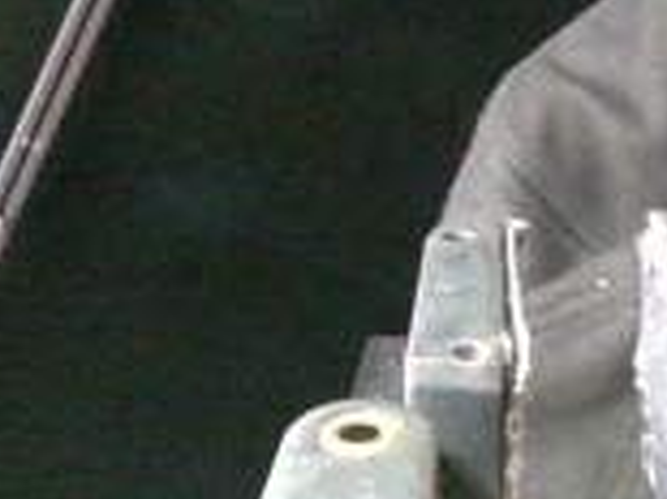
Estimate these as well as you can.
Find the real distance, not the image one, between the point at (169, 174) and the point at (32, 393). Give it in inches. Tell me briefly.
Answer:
The estimated distance from the point at (32, 393) to the point at (169, 174) is 12.9 inches.
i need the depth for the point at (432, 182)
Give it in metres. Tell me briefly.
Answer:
The depth of the point at (432, 182) is 1.263 metres.
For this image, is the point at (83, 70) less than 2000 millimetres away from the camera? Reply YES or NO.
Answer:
YES
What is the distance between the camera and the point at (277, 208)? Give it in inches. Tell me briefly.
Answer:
The z-distance from the camera to the point at (277, 208) is 48.9 inches.
